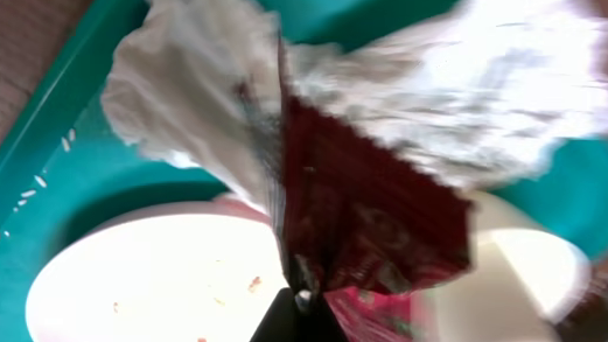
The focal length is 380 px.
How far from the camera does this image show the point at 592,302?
315mm

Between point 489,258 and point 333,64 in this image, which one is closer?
point 333,64

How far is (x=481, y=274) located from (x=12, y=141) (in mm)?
210

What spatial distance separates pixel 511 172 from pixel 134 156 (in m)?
0.182

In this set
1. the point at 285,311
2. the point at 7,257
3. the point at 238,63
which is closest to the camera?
the point at 285,311

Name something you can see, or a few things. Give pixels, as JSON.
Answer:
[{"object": "red-and-silver wrapper", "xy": [376, 224]}]

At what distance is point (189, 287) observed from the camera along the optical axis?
0.220 metres

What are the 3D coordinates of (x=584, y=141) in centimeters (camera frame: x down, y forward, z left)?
(-1.5, 19.7, -14.6)

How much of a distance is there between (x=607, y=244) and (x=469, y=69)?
179 mm

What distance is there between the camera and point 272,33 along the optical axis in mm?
137

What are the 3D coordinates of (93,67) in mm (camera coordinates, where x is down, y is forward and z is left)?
(-39, 143, 80)

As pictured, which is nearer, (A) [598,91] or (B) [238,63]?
(B) [238,63]

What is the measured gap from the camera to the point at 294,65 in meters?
0.146

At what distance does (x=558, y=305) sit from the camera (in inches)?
8.27

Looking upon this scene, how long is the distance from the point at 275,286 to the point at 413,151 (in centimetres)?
11.7

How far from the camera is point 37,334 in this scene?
208mm

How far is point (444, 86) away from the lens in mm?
152

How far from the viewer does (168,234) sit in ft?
0.640
